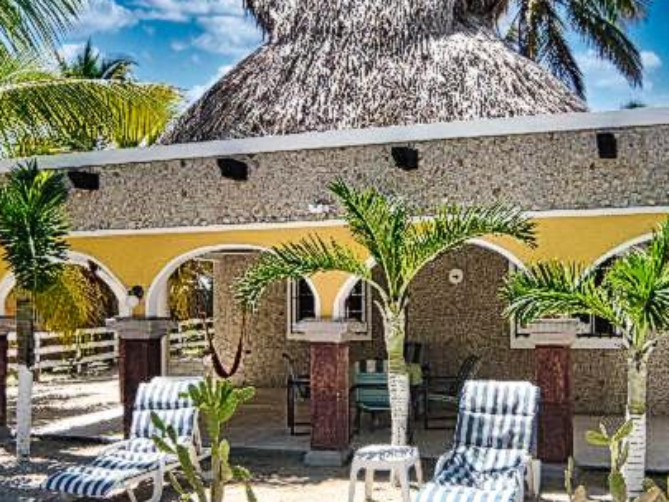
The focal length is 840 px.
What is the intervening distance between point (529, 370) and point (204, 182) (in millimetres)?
6017

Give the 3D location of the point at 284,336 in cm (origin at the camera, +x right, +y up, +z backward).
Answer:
(-93, -160, -1571)

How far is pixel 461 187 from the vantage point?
9.99 metres

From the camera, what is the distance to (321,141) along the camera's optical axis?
10508 millimetres

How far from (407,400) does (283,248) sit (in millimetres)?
2337

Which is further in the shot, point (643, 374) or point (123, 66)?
point (123, 66)

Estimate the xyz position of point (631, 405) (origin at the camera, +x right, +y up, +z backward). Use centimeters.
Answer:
(274, -142, -761)

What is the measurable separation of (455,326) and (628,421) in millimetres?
6705

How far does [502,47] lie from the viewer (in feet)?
48.5

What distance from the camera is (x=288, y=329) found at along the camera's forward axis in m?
15.7

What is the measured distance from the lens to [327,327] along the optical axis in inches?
402

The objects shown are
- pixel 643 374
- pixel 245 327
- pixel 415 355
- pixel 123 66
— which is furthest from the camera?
pixel 123 66

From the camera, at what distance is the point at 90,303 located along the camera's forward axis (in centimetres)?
1810

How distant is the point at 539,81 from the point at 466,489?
28.4ft

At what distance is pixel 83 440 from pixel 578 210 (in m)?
7.48

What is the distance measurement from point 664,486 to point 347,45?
9412 mm

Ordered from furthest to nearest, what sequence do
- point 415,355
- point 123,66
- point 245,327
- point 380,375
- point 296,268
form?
point 123,66
point 245,327
point 415,355
point 380,375
point 296,268

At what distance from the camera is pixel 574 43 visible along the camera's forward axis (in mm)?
20771

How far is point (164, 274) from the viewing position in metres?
11.6

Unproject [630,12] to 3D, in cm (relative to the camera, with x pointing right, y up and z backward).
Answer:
(697, 562, -1982)

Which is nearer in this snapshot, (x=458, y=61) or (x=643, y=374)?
(x=643, y=374)

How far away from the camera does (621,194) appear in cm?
932
